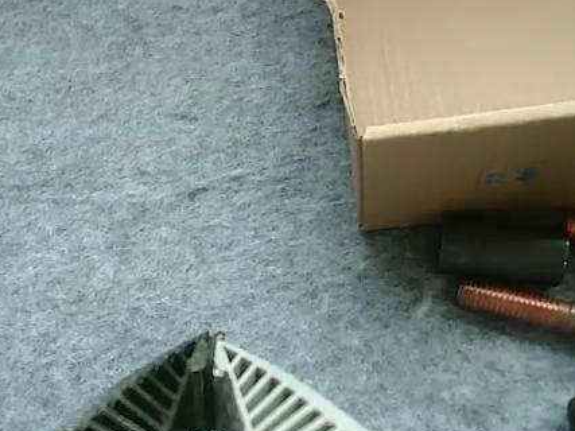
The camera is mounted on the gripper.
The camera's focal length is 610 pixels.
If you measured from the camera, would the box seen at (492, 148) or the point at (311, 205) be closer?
The box seen at (492, 148) sits closer.
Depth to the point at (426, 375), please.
Estimated at 17.6 centimeters.
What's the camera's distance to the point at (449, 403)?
About 17.2 centimeters.
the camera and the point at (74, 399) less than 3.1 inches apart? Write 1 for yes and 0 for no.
0
